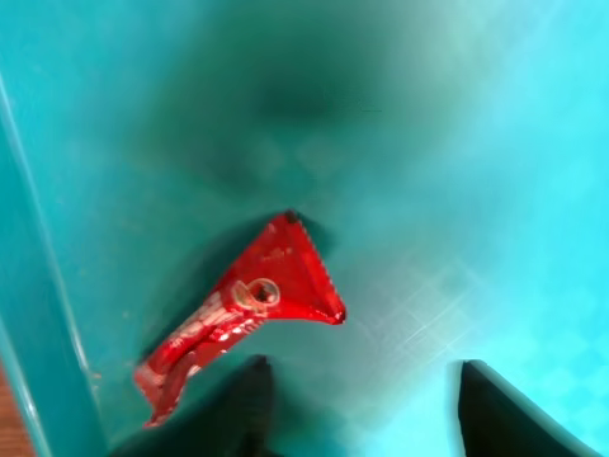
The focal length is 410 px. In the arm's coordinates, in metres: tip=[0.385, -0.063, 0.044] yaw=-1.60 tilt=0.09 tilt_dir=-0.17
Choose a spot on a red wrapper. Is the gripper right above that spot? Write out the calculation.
Red wrapper: at (273, 286)
Where the gripper would land: (362, 278)
Error right in the image ≈ -0.026 m
Error up in the image ≈ 0.006 m
Image right, in the arm's axes = (cos(yaw), sin(yaw)) = (cos(-1.60), sin(-1.60)) = (-0.029, -1.000)
Image up, in the arm's axes = (-sin(yaw), cos(yaw)) = (1.000, -0.029)
Move = error right × image right + error up × image up = -0.026 × (-0.029, -1.000) + 0.006 × (1.000, -0.029) = (0.007, 0.026) m
Target = tip + move = (0.385, -0.063) + (0.007, 0.026) = (0.392, -0.037) m
Distance to move = √(0.007² + 0.026²) = 0.027 m
Lined up (within 0.02 m)? 0.027 ≥ 0.02, so no
